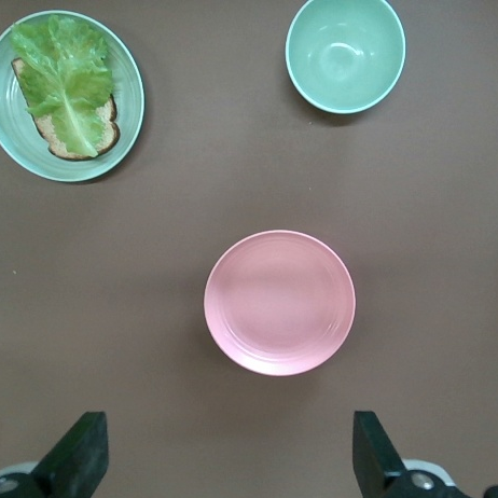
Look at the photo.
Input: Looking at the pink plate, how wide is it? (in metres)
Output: Approximately 0.194 m
